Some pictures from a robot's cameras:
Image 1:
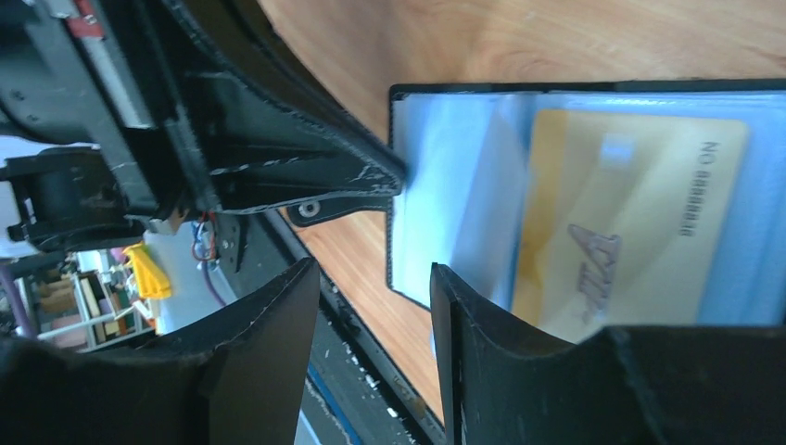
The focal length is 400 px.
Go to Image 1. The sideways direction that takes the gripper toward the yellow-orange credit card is right.
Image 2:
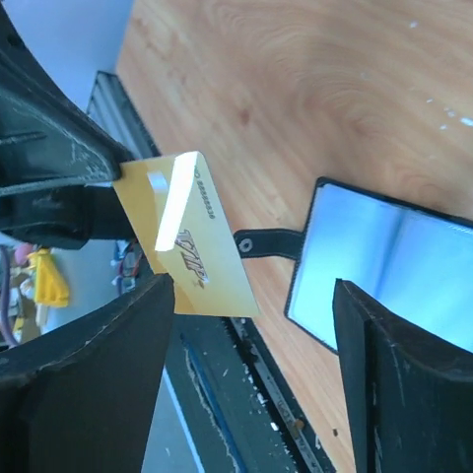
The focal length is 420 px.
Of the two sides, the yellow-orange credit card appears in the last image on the left.
